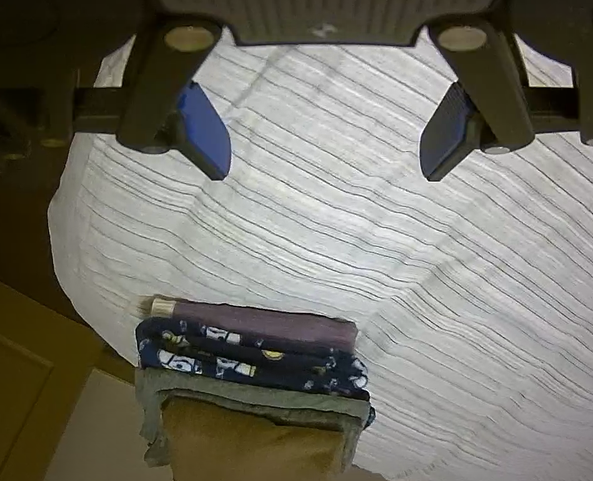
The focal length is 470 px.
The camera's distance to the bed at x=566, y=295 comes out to 592 mm.
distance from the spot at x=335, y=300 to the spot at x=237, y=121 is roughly 276 mm
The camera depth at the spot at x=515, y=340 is 643 mm.
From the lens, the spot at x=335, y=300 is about 632 mm away.
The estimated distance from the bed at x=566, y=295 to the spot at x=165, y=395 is 574 mm.
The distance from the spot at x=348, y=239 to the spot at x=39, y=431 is 1220 mm.
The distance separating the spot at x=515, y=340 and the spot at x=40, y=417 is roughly 1360 mm.
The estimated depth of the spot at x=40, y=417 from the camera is 1240 mm.
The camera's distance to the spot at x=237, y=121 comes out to 506 mm.
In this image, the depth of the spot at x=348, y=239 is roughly 576 mm.
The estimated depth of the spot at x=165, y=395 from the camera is 559 mm.
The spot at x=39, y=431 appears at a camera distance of 1204 mm.
